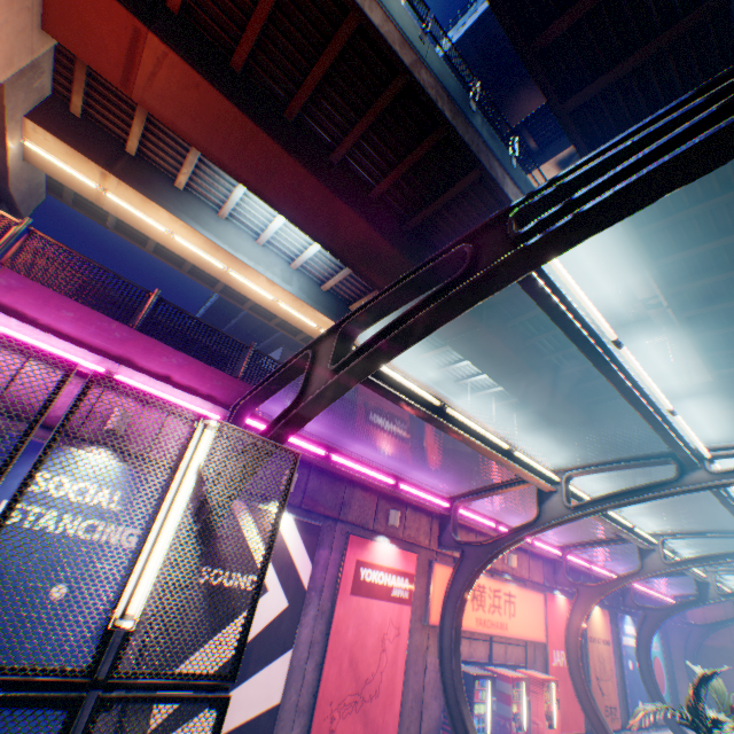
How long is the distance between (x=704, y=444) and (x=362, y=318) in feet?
72.4

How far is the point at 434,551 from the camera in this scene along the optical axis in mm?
11523

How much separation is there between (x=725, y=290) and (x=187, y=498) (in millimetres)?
19131

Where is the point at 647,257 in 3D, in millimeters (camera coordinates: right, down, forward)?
(10100, -3945, 13219)

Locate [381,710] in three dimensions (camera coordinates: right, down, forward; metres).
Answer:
(0.34, 8.22, 8.78)

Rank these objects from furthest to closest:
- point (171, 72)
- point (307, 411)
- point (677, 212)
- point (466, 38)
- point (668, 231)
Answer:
point (466, 38), point (668, 231), point (677, 212), point (171, 72), point (307, 411)

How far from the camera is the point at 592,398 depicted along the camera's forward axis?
2153 cm

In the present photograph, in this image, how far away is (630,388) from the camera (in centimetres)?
541

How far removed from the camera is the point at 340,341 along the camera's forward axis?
535 centimetres

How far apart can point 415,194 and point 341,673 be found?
1406 cm

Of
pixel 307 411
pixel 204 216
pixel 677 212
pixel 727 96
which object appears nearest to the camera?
pixel 727 96

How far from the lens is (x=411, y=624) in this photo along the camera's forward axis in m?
10.2

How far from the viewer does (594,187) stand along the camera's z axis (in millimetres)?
2996

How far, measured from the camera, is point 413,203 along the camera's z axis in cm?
1333

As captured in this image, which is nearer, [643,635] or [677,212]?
[677,212]

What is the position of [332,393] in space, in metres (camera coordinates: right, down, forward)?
(-0.48, 0.37, 5.00)

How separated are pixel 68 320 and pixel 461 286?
23.9 feet

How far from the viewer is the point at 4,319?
6137 millimetres

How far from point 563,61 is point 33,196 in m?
19.5

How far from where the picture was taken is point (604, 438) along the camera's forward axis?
68.9 ft

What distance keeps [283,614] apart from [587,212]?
8.96m

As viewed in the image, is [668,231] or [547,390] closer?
[668,231]

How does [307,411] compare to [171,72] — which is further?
[171,72]
